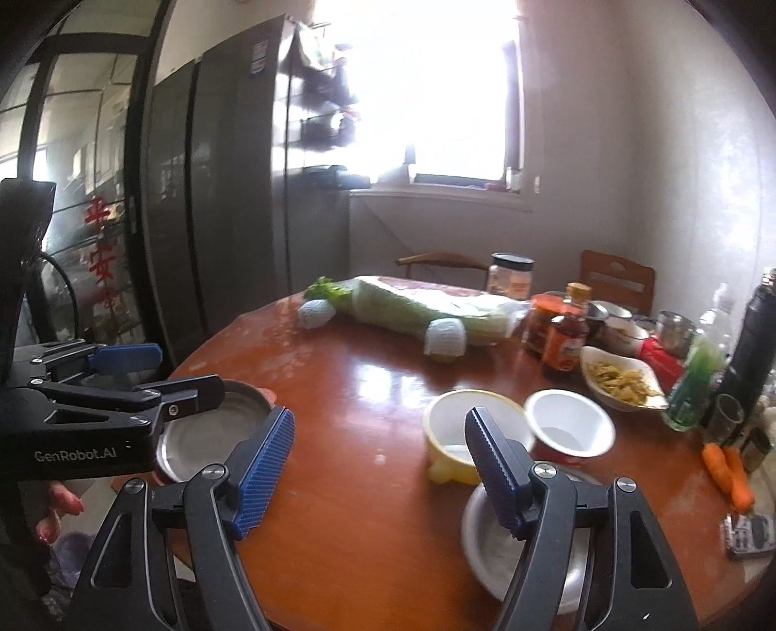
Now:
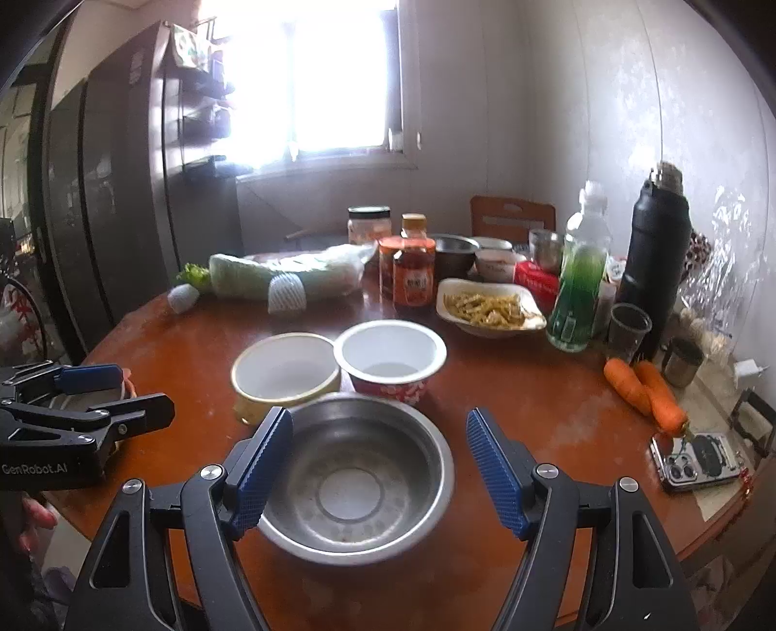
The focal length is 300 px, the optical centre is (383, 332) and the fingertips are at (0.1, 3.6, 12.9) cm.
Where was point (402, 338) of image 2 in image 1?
[575, 410]
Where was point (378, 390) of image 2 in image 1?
[561, 459]
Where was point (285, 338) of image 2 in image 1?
[470, 394]
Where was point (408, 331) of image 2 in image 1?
[580, 404]
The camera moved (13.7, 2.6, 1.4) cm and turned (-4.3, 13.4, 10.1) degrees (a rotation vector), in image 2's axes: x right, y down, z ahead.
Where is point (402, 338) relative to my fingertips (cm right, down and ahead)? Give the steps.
Match in image 1: (575, 410)
Lens distortion: too large to triangulate
Estimated depth ~ 33.5 cm
Right of the camera = (x - centre x) * depth / focal length = (402 - 383) * 33.5 / 300 = 2.1 cm
Down from the camera = (y - centre y) * depth / focal length = (338 - 332) * 33.5 / 300 = 0.7 cm
Offset = (right, down, depth) - fingertips = (2.1, 0.7, 33.5) - (0.1, 3.6, 12.9) = (2.0, -2.9, 20.6) cm
Would closing now pinch that exact spot? no
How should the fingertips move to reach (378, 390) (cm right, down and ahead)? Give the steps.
Match in image 1: (561, 459)
Lens distortion: too large to triangulate
Estimated depth ~ 26.4 cm
Right of the camera = (x - centre x) * depth / focal length = (378 - 383) * 26.4 / 300 = -0.4 cm
Down from the camera = (y - centre y) * depth / focal length = (390 - 332) * 26.4 / 300 = 5.1 cm
Offset = (right, down, depth) - fingertips = (-0.4, 5.1, 26.4) - (0.1, 3.6, 12.9) = (-0.5, 1.5, 13.5) cm
Would closing now pinch that exact spot? no
